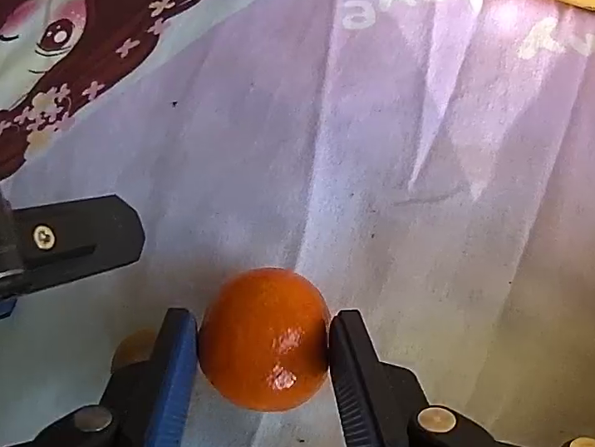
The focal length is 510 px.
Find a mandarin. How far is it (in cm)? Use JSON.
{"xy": [266, 339], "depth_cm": 11.5}
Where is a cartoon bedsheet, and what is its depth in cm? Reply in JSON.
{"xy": [413, 135], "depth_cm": 15.5}
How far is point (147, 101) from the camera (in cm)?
19.5
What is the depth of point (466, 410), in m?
0.120
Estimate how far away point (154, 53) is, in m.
0.205
